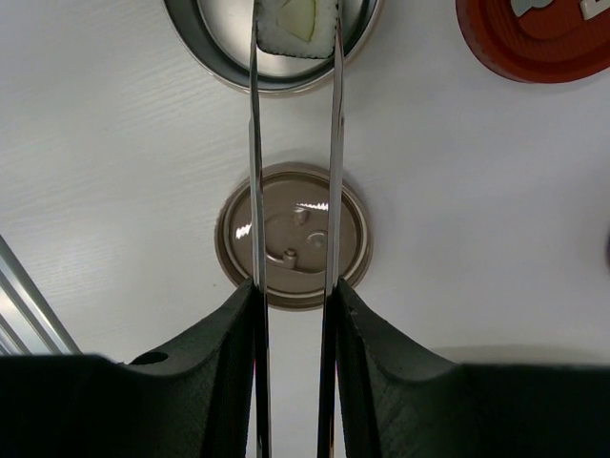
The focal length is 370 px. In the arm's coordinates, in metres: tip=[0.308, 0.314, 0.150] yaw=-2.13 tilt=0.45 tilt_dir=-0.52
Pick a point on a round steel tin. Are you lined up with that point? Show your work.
Round steel tin: at (214, 28)
Going straight down, the gripper lands at: (301, 187)
Error right in the image ≈ -0.053 m
Error up in the image ≈ 0.100 m
Image right, in the arm's axes = (cos(yaw), sin(yaw)) = (cos(-2.13), sin(-2.13)) = (-0.531, -0.848)
Image up, in the arm's axes = (-sin(yaw), cos(yaw)) = (0.848, -0.531)
Move = error right × image right + error up × image up = -0.053 × (-0.531, -0.848) + 0.100 × (0.848, -0.531) = (0.113, -0.008) m
Goal = tip + move = (0.308, 0.314) + (0.113, -0.008) = (0.421, 0.306) m
Distance to move = √(0.113² + (-0.008)²) = 0.113 m
Lined up (within 0.02 m)? 0.113 ≥ 0.02, so no
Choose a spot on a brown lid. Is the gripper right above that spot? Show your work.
Brown lid: at (295, 188)
Going straight down, the gripper lands at: (301, 187)
Error right in the image ≈ -0.004 m
Error up in the image ≈ -0.001 m
Image right, in the arm's axes = (cos(yaw), sin(yaw)) = (cos(-2.13), sin(-2.13)) = (-0.531, -0.848)
Image up, in the arm's axes = (-sin(yaw), cos(yaw)) = (0.848, -0.531)
Move = error right × image right + error up × image up = -0.004 × (-0.531, -0.848) + (-0.001) × (0.848, -0.531) = (0.001, 0.004) m
Goal = tip + move = (0.308, 0.314) + (0.001, 0.004) = (0.309, 0.318) m
Distance to move = √(0.001² + 0.004²) = 0.004 m
Lined up (within 0.02 m)? 0.004 < 0.02, so yes
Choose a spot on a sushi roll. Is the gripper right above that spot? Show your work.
Sushi roll: at (293, 28)
Going straight down, the gripper lands at: (301, 187)
Error right in the image ≈ -0.003 m
Error up in the image ≈ 0.096 m
Image right, in the arm's axes = (cos(yaw), sin(yaw)) = (cos(-2.13), sin(-2.13)) = (-0.531, -0.848)
Image up, in the arm's axes = (-sin(yaw), cos(yaw)) = (0.848, -0.531)
Move = error right × image right + error up × image up = -0.003 × (-0.531, -0.848) + 0.096 × (0.848, -0.531) = (0.083, -0.048) m
Goal = tip + move = (0.308, 0.314) + (0.083, -0.048) = (0.391, 0.266) m
Distance to move = √(0.083² + (-0.048)²) = 0.096 m
Lined up (within 0.02 m)? 0.096 ≥ 0.02, so no
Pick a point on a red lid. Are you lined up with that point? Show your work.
Red lid: at (528, 40)
Going straight down, the gripper lands at: (301, 187)
Error right in the image ≈ 0.131 m
Error up in the image ≈ 0.094 m
Image right, in the arm's axes = (cos(yaw), sin(yaw)) = (cos(-2.13), sin(-2.13)) = (-0.531, -0.848)
Image up, in the arm's axes = (-sin(yaw), cos(yaw)) = (0.848, -0.531)
Move = error right × image right + error up × image up = 0.131 × (-0.531, -0.848) + 0.094 × (0.848, -0.531) = (0.010, -0.161) m
Goal = tip + move = (0.308, 0.314) + (0.010, -0.161) = (0.318, 0.153) m
Distance to move = √(0.010² + (-0.161)²) = 0.161 m
Lined up (within 0.02 m)? 0.161 ≥ 0.02, so no
